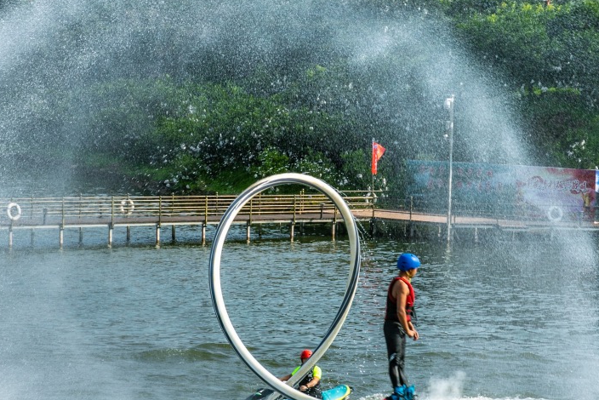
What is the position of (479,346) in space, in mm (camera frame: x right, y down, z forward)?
(5984, 4882, 37984)

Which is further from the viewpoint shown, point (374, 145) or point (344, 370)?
point (374, 145)

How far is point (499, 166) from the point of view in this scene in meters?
70.7

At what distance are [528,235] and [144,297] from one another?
2821cm

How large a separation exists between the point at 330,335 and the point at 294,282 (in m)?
34.0

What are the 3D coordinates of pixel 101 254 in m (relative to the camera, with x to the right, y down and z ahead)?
(-10.49, 2.87, 60.65)

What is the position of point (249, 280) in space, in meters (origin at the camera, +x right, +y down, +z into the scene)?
(-2.28, 3.69, 52.44)

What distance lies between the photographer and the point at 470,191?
71538 millimetres

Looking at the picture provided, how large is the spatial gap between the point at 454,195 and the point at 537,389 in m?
40.8

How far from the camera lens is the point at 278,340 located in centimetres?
3941

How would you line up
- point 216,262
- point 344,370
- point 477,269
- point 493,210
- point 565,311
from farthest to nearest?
1. point 493,210
2. point 477,269
3. point 565,311
4. point 344,370
5. point 216,262

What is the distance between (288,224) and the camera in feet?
235

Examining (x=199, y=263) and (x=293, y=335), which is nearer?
(x=293, y=335)

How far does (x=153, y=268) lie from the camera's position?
5561cm

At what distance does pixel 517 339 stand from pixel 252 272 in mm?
18309

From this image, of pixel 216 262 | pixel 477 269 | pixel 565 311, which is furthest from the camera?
pixel 477 269

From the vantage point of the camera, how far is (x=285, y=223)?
229 feet

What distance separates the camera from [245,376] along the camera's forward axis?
33439mm

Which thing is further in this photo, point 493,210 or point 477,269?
point 493,210

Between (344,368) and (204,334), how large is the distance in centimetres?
643

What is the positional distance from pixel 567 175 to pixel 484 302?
80.0 ft

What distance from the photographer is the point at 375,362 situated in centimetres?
3612

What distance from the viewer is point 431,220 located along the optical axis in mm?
67294
